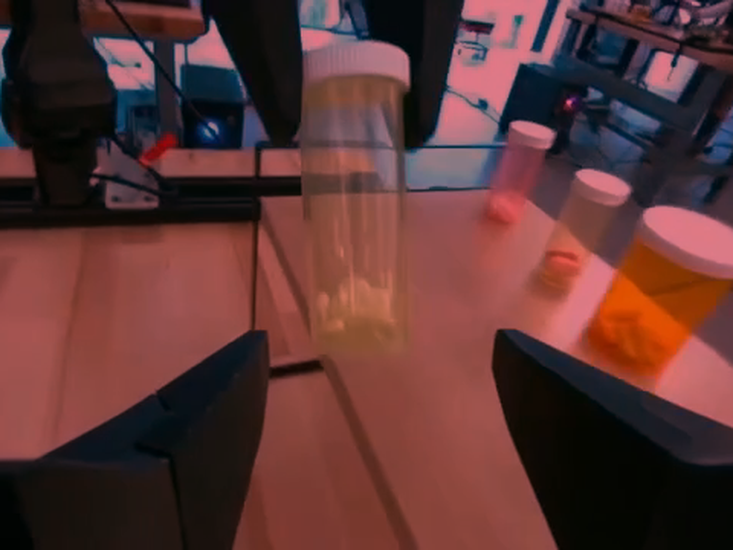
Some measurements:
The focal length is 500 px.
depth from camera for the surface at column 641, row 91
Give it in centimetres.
291.6 cm.
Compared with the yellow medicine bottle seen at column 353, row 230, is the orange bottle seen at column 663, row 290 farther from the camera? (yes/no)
Yes.
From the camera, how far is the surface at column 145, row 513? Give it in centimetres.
5.0 cm.
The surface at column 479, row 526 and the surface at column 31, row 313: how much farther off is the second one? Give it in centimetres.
22.0 cm.
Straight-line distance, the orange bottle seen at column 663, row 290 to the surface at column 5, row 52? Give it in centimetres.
50.8 cm.
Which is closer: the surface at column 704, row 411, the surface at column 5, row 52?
The surface at column 704, row 411.
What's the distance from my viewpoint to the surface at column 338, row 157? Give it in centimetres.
9.2 cm.
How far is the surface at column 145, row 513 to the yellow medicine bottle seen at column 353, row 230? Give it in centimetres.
5.8 cm.
